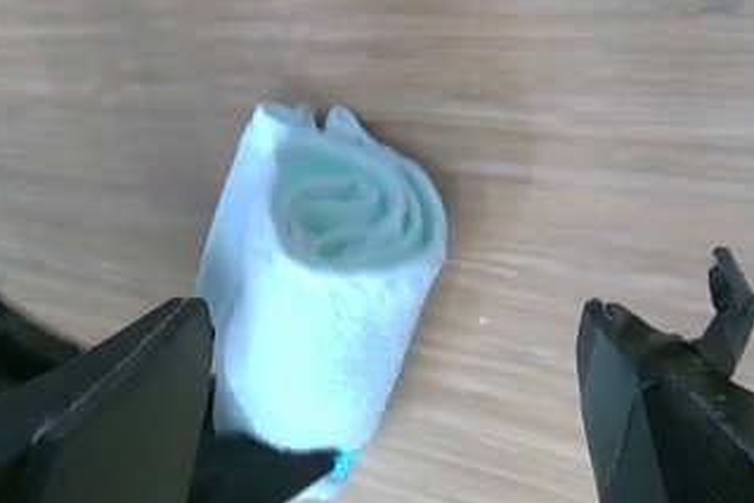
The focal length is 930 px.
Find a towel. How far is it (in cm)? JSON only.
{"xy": [327, 232], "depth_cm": 26.0}
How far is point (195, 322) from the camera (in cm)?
13.6
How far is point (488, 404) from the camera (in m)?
0.301
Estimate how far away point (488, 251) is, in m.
0.272
